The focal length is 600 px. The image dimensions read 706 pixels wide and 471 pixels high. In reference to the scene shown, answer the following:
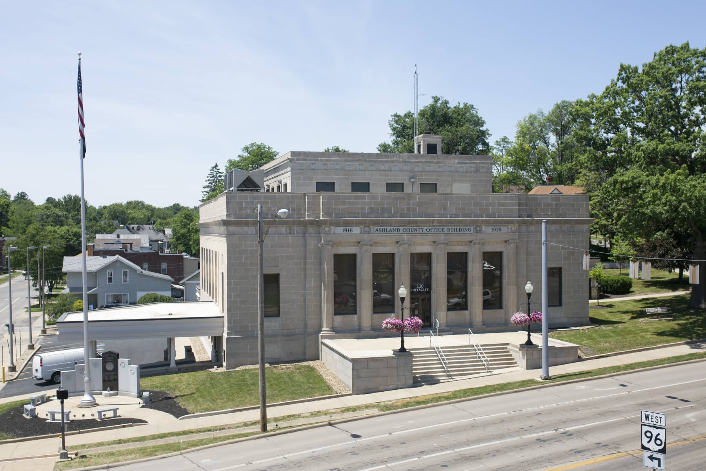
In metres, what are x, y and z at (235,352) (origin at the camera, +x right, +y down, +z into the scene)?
(-6.47, 6.43, 33.09)

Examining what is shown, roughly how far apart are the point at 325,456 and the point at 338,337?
1489 centimetres

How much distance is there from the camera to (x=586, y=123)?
4066 cm

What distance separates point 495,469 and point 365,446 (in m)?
4.61

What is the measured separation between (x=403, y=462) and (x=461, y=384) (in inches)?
427

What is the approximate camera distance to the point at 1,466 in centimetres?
2033

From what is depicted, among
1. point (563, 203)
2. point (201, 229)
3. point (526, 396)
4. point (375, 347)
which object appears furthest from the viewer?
point (201, 229)

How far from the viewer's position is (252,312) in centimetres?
3328

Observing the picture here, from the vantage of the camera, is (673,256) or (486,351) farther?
(673,256)

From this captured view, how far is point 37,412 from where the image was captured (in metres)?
27.2

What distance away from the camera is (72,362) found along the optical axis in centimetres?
3756

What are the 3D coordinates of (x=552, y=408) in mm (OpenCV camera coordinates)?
(7826, 6795, 23562)

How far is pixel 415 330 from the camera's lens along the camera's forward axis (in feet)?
97.9

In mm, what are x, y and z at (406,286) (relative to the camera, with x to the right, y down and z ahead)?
(3135, 2997, 35156)

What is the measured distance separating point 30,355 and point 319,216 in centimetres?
3182

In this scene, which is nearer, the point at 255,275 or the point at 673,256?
the point at 255,275

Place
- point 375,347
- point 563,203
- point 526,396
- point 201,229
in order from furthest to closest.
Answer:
point 201,229 > point 563,203 > point 375,347 > point 526,396

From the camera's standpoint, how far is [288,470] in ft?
59.5

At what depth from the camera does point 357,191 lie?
42562 millimetres

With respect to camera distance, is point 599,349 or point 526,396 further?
point 599,349

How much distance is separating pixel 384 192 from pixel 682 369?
19852mm

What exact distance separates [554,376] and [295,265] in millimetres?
14901

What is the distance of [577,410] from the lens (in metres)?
23.1
